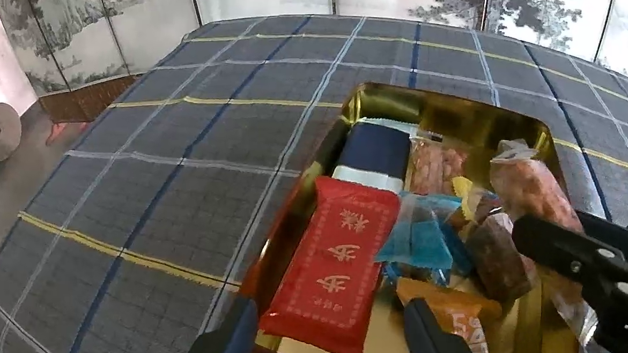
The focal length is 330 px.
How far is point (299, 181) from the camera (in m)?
0.21
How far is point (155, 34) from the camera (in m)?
1.07
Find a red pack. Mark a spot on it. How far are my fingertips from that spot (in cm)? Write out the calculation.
Where the fingertips would meet: pixel (328, 300), depth ≈ 13.1 cm
Red pack: pixel (324, 295), depth ≈ 18.6 cm
Ahead = object depth - fingertip depth = 18.6 - 13.1 = 5.5 cm
Right of the fingertips ≈ -0.2 cm
Down from the fingertips ≈ 1.2 cm
Total distance = √(ahead² + right² + down²) = √(5.5² + (-0.2)² + 1.2²) = 5.6 cm
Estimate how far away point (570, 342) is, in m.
0.13
